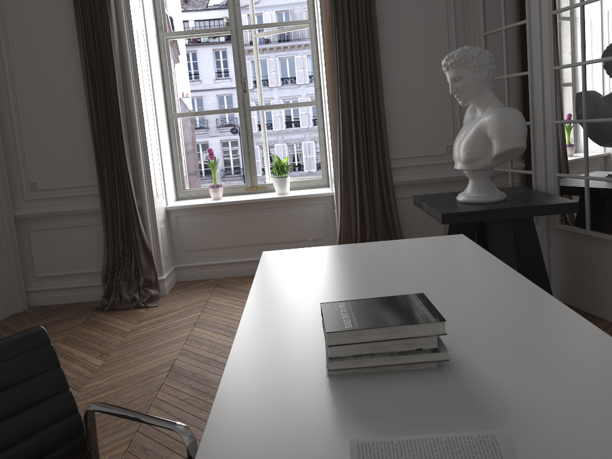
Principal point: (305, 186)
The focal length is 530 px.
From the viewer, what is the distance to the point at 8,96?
422 centimetres

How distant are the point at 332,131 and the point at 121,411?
3.26m

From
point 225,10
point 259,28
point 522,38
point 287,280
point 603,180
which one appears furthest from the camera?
point 225,10

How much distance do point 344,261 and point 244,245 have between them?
9.02ft

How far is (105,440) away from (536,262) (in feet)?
8.41

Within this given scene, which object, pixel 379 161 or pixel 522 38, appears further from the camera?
pixel 379 161

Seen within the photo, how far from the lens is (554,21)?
3.23m

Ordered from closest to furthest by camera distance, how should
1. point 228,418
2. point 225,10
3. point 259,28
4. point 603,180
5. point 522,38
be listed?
point 228,418
point 603,180
point 522,38
point 259,28
point 225,10

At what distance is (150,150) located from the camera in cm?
433

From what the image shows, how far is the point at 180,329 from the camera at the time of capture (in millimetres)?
3565

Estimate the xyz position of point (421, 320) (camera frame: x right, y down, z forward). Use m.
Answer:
(0.25, 0.29, 1.14)

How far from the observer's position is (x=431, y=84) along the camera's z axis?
4220 millimetres

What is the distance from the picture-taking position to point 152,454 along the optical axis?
219cm

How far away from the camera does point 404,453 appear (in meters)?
0.72

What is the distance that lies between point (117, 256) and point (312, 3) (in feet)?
9.14

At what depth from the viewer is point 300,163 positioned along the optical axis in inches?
309

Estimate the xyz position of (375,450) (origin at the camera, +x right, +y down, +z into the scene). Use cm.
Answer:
(10, 37, 73)

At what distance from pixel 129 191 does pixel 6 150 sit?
107cm

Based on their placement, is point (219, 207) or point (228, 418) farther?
point (219, 207)

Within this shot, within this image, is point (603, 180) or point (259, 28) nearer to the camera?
point (603, 180)

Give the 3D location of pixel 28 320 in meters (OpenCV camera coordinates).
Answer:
(-2.12, 1.02, 4.04)

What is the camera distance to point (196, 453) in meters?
0.97

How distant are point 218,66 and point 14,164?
3.87 metres
